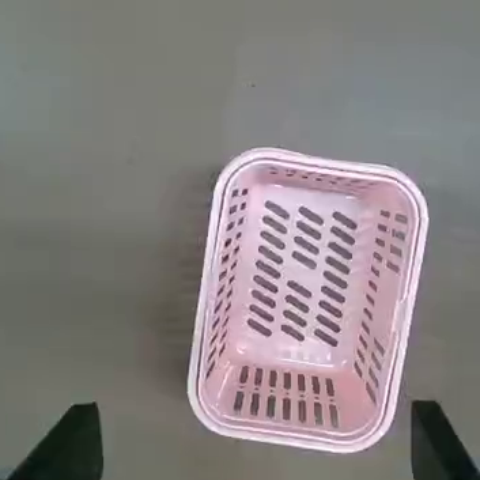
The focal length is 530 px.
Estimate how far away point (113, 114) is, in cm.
62.4
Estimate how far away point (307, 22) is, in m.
0.616
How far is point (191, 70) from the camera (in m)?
0.620
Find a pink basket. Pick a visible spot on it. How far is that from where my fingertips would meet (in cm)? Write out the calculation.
Where the fingertips would meet: pixel (261, 404), depth ≈ 15.6 cm
Pink basket: pixel (317, 238), depth ≈ 63.7 cm
Forward = object depth - fingertip depth = 63.7 - 15.6 = 48.1 cm
Right of the fingertips ≈ 4.1 cm
Down from the fingertips ≈ -3.2 cm
Straight-line distance = sqrt(forward^2 + right^2 + down^2) = sqrt(48.1^2 + 4.1^2 + (-3.2)^2) = 48.4 cm
